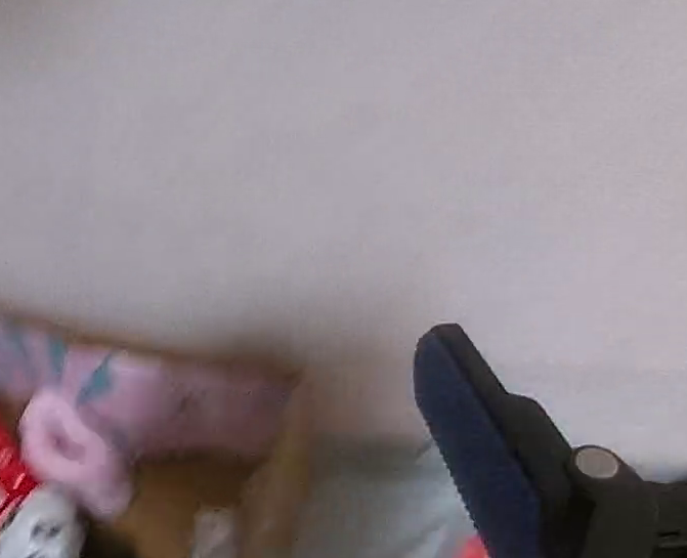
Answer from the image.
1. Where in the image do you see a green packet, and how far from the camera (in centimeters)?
Not found
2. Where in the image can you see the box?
(265, 489)
